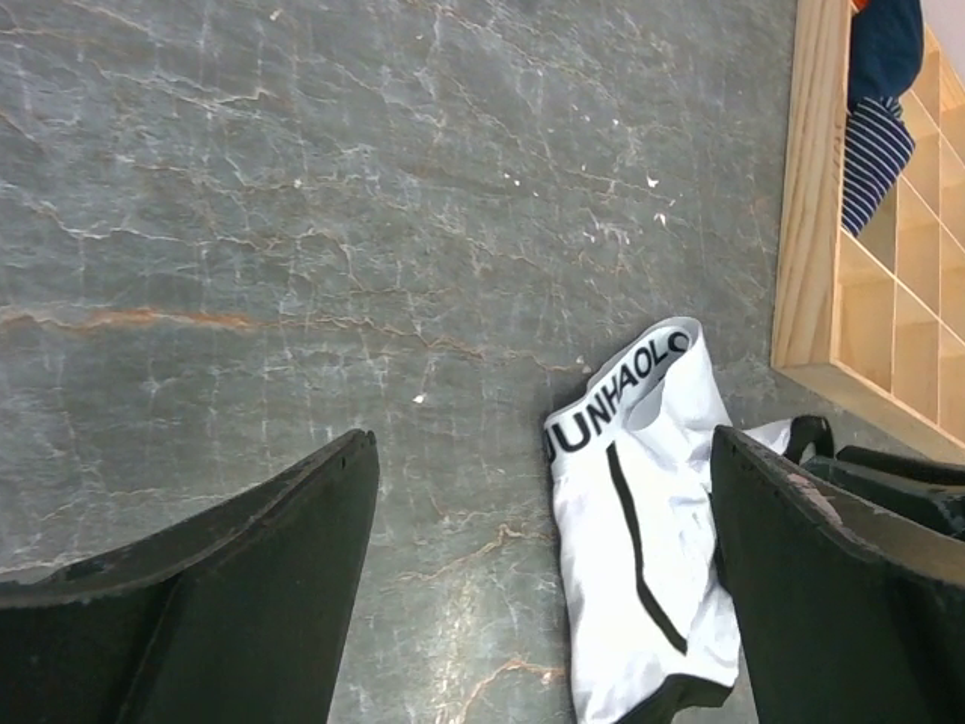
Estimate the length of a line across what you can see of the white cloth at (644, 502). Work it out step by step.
Actual span ≈ 19.3 cm
Endpoints: (627, 347), (664, 683)
Span in pixels = sqrt((664 - 627)^2 + (683 - 347)^2) = 338 px
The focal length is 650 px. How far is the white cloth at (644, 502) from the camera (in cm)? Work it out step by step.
Distance = focal length * actual span / span in pixels = 650 * 19.3 / 338 = 37.1 cm
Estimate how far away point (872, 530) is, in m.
0.088
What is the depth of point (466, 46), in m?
0.338
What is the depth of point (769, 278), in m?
0.521
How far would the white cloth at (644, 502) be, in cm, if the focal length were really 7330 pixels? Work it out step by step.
Distance = focal length * actual span / span in pixels = 7330 * 19.3 / 338 = 418.5 cm
